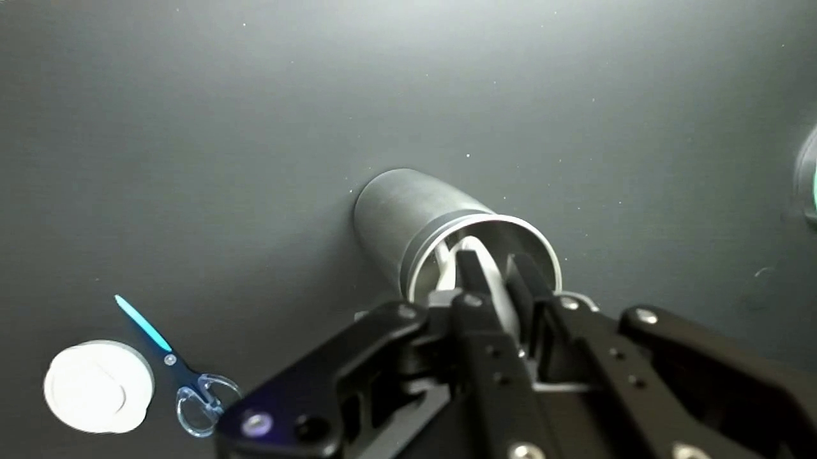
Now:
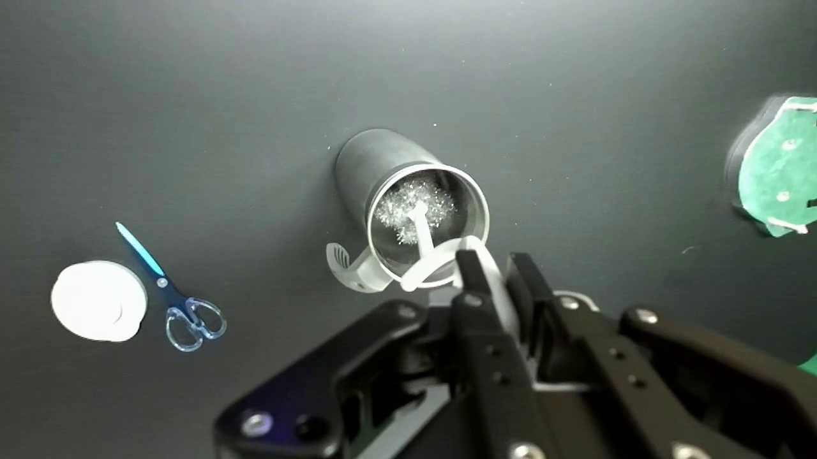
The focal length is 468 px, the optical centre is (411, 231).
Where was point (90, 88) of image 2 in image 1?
[78, 146]
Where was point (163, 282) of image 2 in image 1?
[171, 359]
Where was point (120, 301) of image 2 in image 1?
[123, 385]
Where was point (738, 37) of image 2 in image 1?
[797, 31]
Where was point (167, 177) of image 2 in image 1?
[170, 239]
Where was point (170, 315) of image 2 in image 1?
[180, 396]
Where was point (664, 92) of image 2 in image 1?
[720, 98]
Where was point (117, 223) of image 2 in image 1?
[116, 296]
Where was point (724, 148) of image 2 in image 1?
[791, 155]
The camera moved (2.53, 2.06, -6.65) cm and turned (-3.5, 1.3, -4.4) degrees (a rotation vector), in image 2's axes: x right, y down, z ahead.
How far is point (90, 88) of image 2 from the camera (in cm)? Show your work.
Same point in image 1: (78, 146)
Lens distortion: small
Corrected for the turn = (78, 146) rotated by (3.5, -1.3, 4.4) degrees = (65, 88)
Parallax in x = 65 - 90 = -25 px
Pixels from centre = 65 - 411 = -346 px
Depth = (focal length × move right - pixels from centre × move ahead) / parallax = (468 × 2.53 - (-346) × (-6.65)) / (-25) = (1184.04 - 2300.9) / (-25) = -1116.86 / (-25) = 44.7 cm
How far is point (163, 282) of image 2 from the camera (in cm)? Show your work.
Same point in image 1: (171, 359)
Lens distortion: small
Corrected for the turn = (171, 359) rotated by (3.5, -1.3, 4.4) degrees = (153, 311)
Parallax in y = 311 - 282 = 29 px
Pixels from centre = 311 - 231 = 80 px
Depth = (focal length × move down - pixels from centre × move ahead) / parallax = (468 × 2.06 - 80 × (-6.65)) / 29 = (964.08 - (-532)) / 29 = 1496.08 / 29 = 51.6 cm
